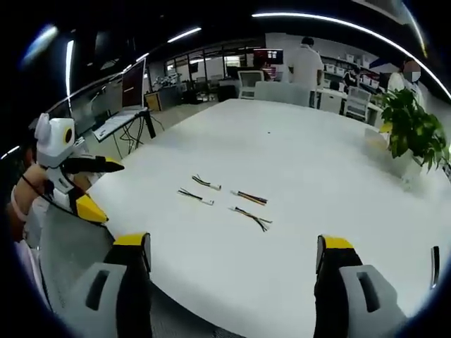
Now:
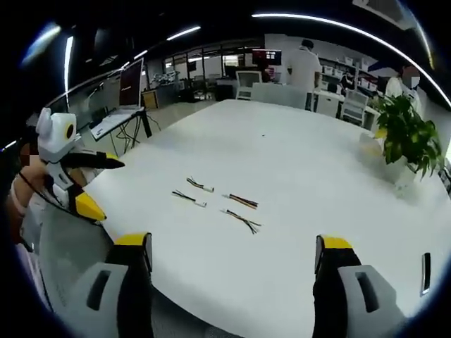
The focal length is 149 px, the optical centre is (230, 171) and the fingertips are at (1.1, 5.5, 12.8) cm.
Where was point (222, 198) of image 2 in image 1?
[230, 195]
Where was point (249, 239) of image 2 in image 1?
[256, 237]
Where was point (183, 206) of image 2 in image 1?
[189, 205]
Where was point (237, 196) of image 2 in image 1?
[245, 193]
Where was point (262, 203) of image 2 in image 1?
[271, 200]
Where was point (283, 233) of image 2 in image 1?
[292, 230]
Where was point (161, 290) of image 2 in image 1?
[164, 289]
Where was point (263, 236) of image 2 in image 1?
[272, 234]
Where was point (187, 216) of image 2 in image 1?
[193, 214]
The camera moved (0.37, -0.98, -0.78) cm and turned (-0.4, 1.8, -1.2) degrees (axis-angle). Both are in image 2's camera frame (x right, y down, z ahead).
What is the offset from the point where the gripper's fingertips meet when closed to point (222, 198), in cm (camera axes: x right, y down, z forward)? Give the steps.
In image 1: (230, 195)
Lens distortion: small
Without the rotation = (230, 195) rotated by (0.4, -1.8, 1.2) degrees = (225, 194)
Shift in y = 194 - 198 = -4 px, too small to triangulate
Estimated depth: about 34.0 cm
Right of the camera = (x - centre x) * depth / focal length = (222 - 230) * 34.0 / 149 = -1.8 cm
Down from the camera = (y - centre y) * depth / focal length = (198 - 171) * 34.0 / 149 = 6.2 cm
Offset = (right, down, depth) - fingertips = (-1.8, 6.2, 34.0) - (1.1, 5.5, 12.8) = (-2.9, 0.7, 21.2) cm
Between the fingers? no
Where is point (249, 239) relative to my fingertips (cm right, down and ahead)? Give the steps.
In image 1: (256, 237)
Lens distortion: small
Without the rotation = (256, 237) rotated by (0.4, -1.8, 1.2) degrees = (250, 236)
Shift in y = 236 - 239 = -3 px, too small to triangulate
Estimated depth: about 25.7 cm
Right of the camera: about 3.5 cm
Down from the camera: about 12.9 cm
Offset = (right, down, depth) - fingertips = (3.5, 12.9, 25.7) - (1.1, 5.5, 12.8) = (2.4, 7.4, 12.9) cm
Between the fingers? no
